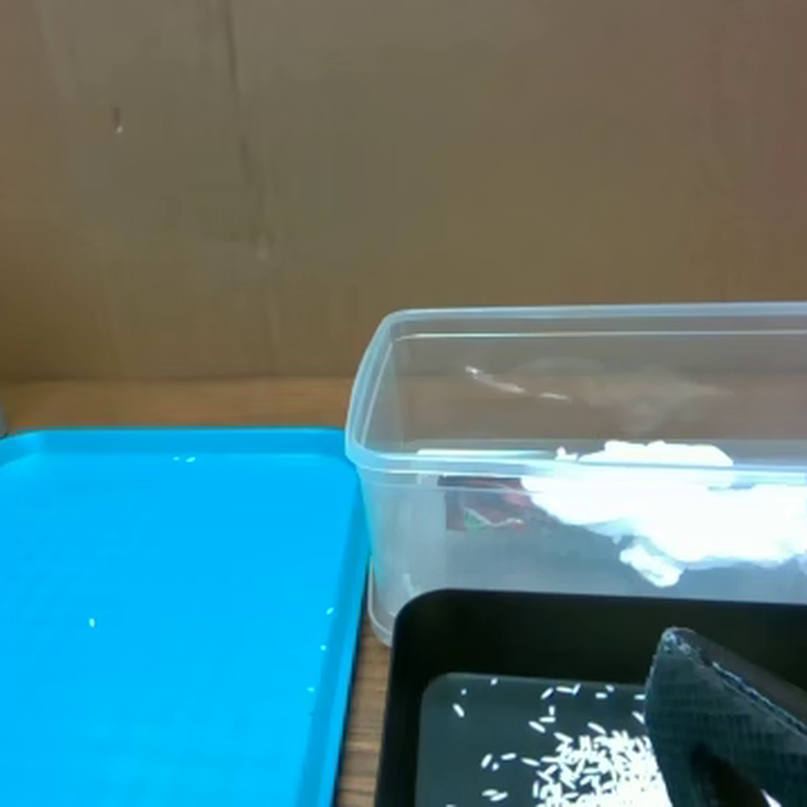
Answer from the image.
- Say whether the black tray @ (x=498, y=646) is left of the gripper.
- No.
- if the hand moves 30 cm straight ahead, does it still fall short of the black tray
- No.
